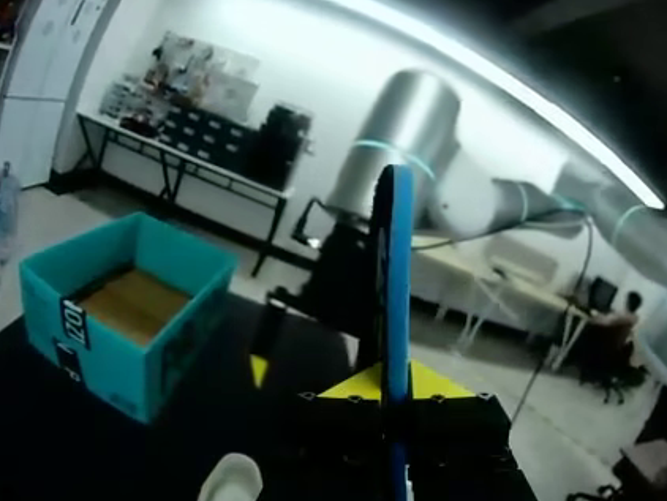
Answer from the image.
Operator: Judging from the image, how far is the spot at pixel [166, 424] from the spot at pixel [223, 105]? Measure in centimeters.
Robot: Around 262.2 centimeters.
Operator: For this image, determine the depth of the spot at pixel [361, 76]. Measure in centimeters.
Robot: Its depth is about 278.6 centimeters.
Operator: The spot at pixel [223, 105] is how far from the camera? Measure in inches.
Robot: 98.6 inches from the camera.
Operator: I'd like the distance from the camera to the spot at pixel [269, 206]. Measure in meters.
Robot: About 3.145 meters.
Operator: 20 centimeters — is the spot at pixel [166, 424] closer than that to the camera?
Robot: nope
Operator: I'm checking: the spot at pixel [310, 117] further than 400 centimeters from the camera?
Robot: nope
